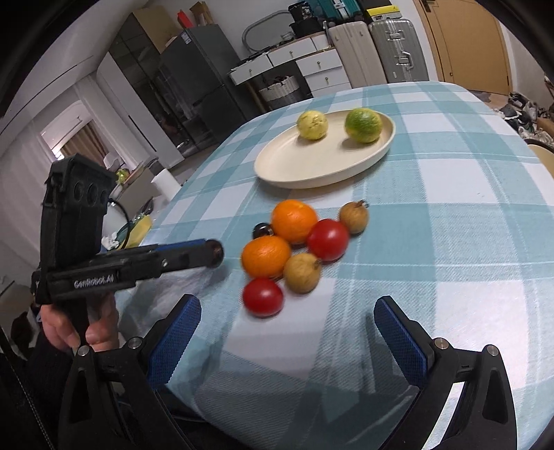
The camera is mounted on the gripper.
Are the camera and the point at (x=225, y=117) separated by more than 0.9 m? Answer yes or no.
Yes.

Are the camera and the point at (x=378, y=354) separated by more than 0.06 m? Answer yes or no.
Yes.

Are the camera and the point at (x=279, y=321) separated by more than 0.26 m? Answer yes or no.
No.

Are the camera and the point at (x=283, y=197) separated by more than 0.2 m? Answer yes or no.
Yes.

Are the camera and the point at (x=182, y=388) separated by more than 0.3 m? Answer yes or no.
No.

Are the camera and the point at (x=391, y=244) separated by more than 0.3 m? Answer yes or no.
No.

